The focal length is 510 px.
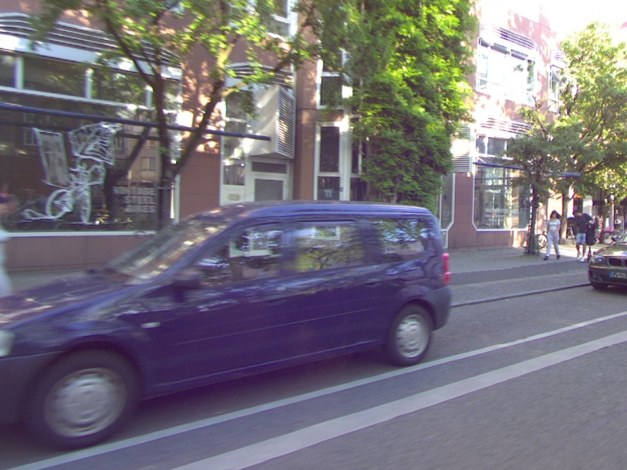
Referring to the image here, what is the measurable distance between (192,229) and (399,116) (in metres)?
10.1

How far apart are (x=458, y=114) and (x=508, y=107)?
5892 millimetres

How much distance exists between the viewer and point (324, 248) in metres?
6.20

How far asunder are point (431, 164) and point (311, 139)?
383 cm

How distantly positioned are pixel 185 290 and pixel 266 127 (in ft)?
27.1

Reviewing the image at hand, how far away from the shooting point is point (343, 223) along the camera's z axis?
15.7 feet

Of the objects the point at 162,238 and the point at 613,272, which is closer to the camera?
the point at 162,238

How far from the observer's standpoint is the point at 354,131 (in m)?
13.5

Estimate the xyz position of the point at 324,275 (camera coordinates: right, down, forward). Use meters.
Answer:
(0.10, 0.34, 4.50)

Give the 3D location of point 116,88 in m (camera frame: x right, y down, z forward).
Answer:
(-6.44, -4.67, 17.56)

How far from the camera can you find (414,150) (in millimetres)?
14309

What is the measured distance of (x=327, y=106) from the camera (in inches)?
533

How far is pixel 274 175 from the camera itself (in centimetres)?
1428

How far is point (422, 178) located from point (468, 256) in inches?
117

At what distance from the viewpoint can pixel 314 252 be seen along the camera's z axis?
5.68 meters

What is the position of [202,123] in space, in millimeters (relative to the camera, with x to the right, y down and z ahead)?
(-2725, -2695, 13034)

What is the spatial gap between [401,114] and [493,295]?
22.0 feet

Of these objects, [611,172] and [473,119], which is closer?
[473,119]

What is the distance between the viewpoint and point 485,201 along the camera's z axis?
945 inches

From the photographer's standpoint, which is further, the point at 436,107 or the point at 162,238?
the point at 436,107

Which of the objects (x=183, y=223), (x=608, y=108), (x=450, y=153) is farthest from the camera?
(x=608, y=108)

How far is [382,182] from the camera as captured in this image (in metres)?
13.7

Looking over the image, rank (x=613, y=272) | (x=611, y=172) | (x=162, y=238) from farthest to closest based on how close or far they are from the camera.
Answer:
(x=611, y=172)
(x=613, y=272)
(x=162, y=238)
